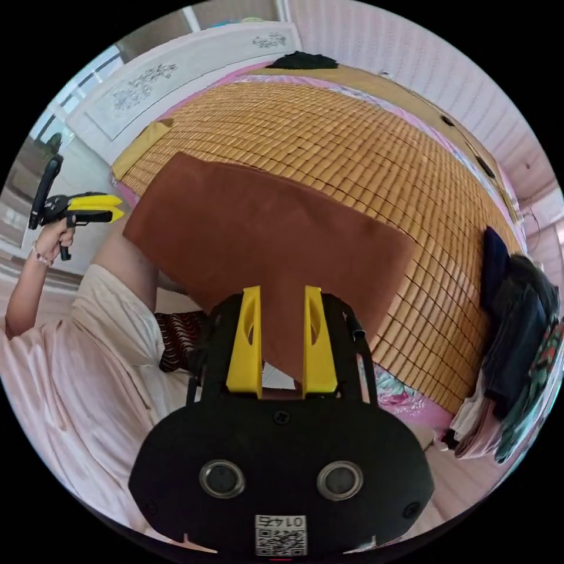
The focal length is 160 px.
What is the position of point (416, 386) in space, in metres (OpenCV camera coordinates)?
(0.274, 0.202, 0.237)

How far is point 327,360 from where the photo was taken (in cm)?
6.8

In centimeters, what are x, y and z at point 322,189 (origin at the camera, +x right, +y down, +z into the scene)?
(8.1, -21.0, 31.0)

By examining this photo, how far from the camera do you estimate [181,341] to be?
0.33 metres

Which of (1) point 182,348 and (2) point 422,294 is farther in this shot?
(1) point 182,348

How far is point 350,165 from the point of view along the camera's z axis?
1.035ft

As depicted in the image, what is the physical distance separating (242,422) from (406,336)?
12.88 inches

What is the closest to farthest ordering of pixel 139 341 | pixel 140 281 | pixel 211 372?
pixel 211 372
pixel 139 341
pixel 140 281

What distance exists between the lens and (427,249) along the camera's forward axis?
269 millimetres

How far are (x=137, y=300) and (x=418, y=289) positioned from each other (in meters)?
0.57

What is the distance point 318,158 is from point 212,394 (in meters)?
0.46

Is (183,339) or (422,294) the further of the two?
(183,339)

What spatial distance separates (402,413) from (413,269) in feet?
1.08

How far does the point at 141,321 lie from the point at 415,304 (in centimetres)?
54.2

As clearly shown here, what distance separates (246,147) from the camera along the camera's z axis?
1.118 ft

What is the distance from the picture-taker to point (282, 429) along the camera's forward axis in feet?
0.13

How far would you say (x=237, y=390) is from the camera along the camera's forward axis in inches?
2.27

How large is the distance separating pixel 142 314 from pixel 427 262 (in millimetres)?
603

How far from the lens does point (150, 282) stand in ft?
1.04

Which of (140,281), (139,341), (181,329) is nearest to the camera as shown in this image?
(139,341)

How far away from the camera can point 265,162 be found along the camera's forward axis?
33.1 cm

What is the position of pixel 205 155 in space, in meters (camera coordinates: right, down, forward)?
(-0.223, -0.377, 0.347)
